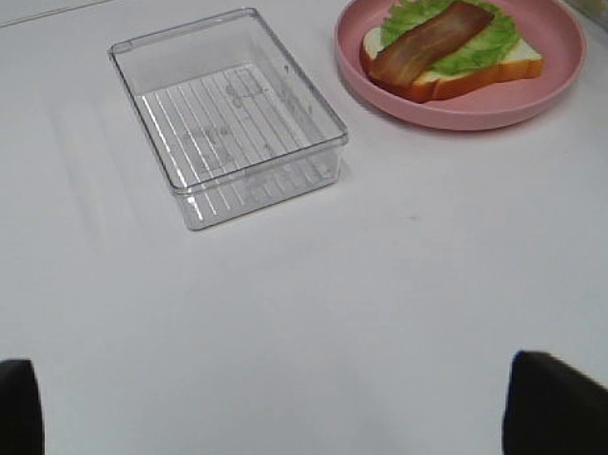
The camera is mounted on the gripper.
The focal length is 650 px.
Query: For the surface at <96, 246> and the surface at <578, 363>, which is farther from the camera?
Result: surface at <96, 246>
Query: What's the camera's distance to the surface at <157, 264>? In cm, please.
Result: 44.9
Query: Find the distance between the surface at <545, 17> and the camera. In cm, please.
Result: 59.9
Query: Who's farther from the camera here, the surface at <65, 58> or the surface at <594, 213>?
Result: surface at <65, 58>
Query: What depth does the camera see the surface at <194, 430> at? In cm, please.
Result: 37.1
Query: Distance, the surface at <157, 264> to the surface at <545, 17>? In cm, please.
Result: 41.1
